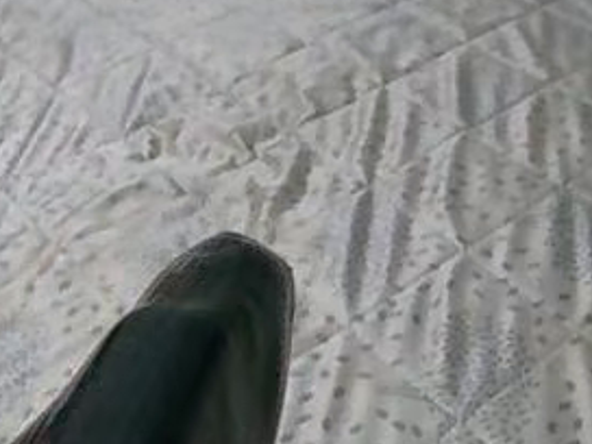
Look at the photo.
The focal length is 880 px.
Operator: camera to the spot at (136,136) distance pls
Answer in a sentence.
Robot: It's about 71.5 cm away.
Operator: What depth would a depth sensor at the camera report for the spot at (512,125)? Tell me briefly.
Robot: Approximately 65.7 cm.
Operator: How far is the spot at (347,303) from me, looking through this camera? Tell me briefly.
Robot: About 54.9 cm from the camera.
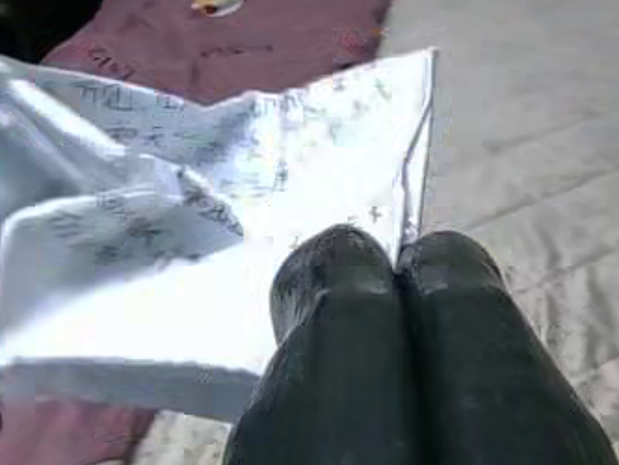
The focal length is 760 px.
Operator: camera to the spot at (463,339) distance pls
Answer in a sentence.
Robot: It's about 7.1 cm away.
Operator: What depth would a depth sensor at the camera report for the spot at (586,298)? Tell me briefly.
Robot: Approximately 61.9 cm.
Operator: How far is the spot at (344,49) from me, looking through this camera? Tell me briefly.
Robot: About 94.4 cm from the camera.
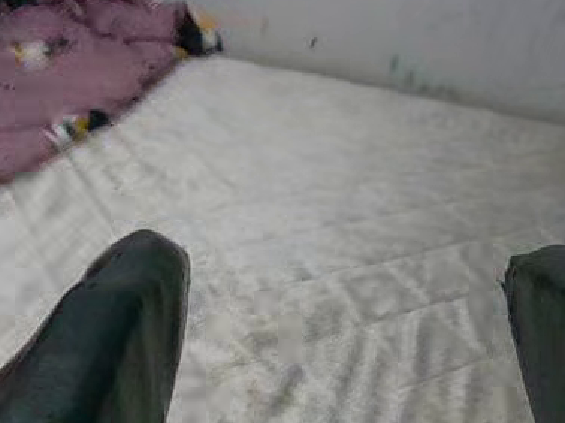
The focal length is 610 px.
Operator: camera to the spot at (66,260) distance pls
Answer in a sentence.
Robot: It's about 70.9 cm away.
Operator: What depth would a depth sensor at the camera report for the spot at (73,310)? Tell me briefly.
Robot: Approximately 7.0 cm.
Operator: How far is the spot at (384,229) from me, looking through this camera? Tell me briefly.
Robot: About 82.3 cm from the camera.
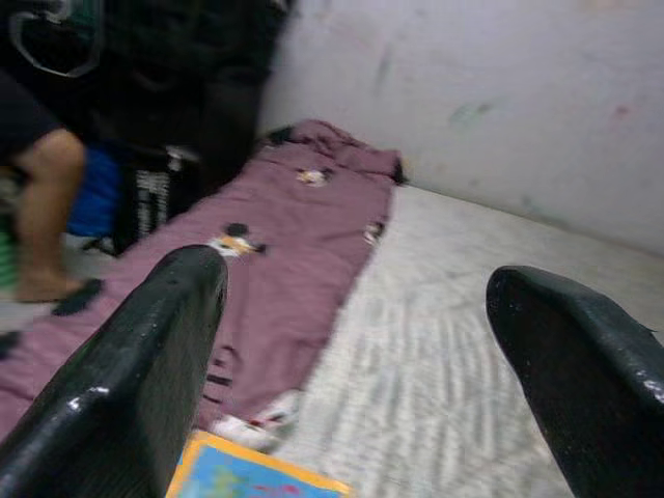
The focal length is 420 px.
Operator: camera to the spot at (304,193) distance pls
Answer in a sentence.
Robot: It's about 108.9 cm away.
Operator: What depth would a depth sensor at the camera report for the spot at (385,233)? Tell me briefly.
Robot: Approximately 105.0 cm.
Operator: How far is the spot at (429,353) from me, looking through this camera? Tell me briefly.
Robot: About 68.8 cm from the camera.
